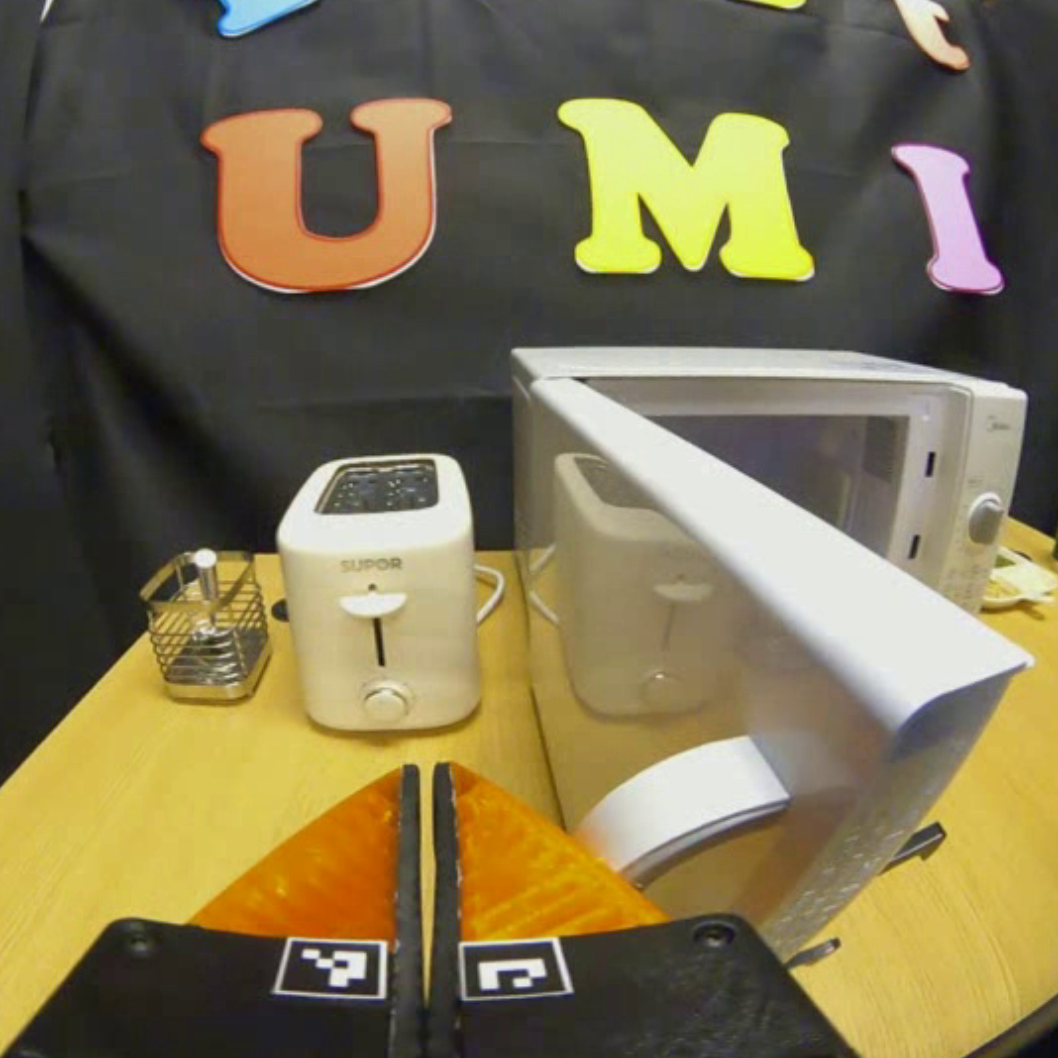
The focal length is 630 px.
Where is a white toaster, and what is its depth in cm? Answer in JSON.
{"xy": [381, 516], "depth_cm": 38.8}
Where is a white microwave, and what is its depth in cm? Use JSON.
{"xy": [874, 436], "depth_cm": 43.1}
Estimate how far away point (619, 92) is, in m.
0.660
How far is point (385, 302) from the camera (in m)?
0.718
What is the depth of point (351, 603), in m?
0.355
